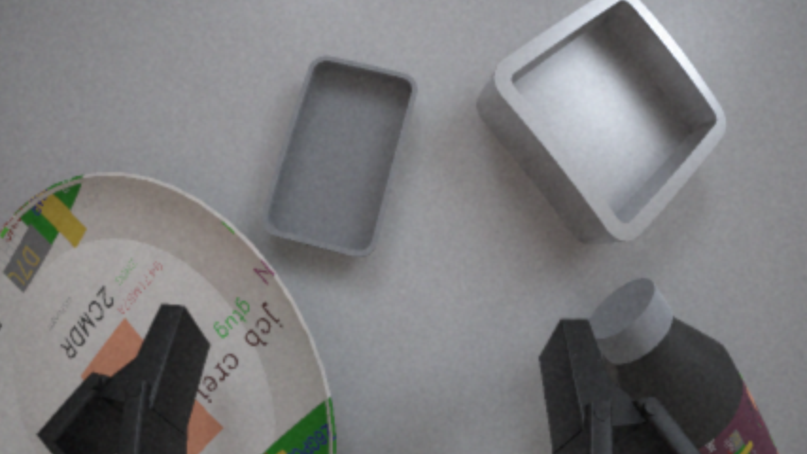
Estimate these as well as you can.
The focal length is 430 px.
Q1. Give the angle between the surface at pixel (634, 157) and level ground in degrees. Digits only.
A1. 0

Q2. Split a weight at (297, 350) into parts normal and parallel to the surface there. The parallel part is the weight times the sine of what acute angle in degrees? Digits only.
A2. 33

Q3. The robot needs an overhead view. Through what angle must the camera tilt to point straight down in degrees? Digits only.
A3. 7

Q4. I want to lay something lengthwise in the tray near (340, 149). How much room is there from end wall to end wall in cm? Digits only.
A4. 6.6

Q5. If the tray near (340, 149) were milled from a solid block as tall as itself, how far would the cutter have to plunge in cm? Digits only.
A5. 0.8

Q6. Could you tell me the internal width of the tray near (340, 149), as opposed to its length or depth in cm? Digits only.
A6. 3.8

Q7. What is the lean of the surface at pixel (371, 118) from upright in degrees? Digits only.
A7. 90

